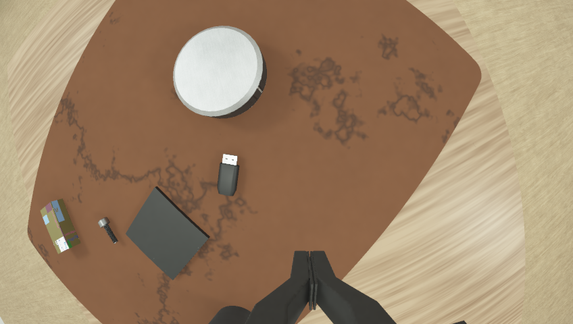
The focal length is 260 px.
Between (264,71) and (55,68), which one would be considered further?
(55,68)

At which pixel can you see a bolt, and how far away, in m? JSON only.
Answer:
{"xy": [108, 229], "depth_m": 0.255}

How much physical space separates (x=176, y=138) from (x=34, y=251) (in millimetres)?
2057

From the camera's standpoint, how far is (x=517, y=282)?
24.0 cm

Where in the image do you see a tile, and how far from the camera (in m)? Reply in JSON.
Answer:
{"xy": [165, 233], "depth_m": 0.253}

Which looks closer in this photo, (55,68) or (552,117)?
(55,68)

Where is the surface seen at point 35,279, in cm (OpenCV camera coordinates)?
(-199.2, 93.0, 115.9)

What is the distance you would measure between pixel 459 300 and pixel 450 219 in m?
0.128

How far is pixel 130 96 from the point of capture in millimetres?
247

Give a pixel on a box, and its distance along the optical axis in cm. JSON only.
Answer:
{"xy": [59, 225], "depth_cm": 24.5}

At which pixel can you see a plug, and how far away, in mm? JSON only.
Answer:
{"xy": [228, 175], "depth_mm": 237}

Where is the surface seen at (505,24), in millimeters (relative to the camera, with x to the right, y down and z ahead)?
(1113, -700, 822)

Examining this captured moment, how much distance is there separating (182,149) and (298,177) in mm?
122

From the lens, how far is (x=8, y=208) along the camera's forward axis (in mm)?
1121

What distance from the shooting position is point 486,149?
0.752ft

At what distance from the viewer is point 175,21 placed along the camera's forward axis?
236 millimetres

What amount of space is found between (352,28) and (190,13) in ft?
0.572

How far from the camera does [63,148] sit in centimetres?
26.0

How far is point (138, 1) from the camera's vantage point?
0.236 m

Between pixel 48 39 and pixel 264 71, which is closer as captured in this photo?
pixel 264 71

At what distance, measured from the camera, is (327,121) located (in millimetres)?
237

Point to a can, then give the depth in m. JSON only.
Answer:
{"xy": [219, 72], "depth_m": 0.204}
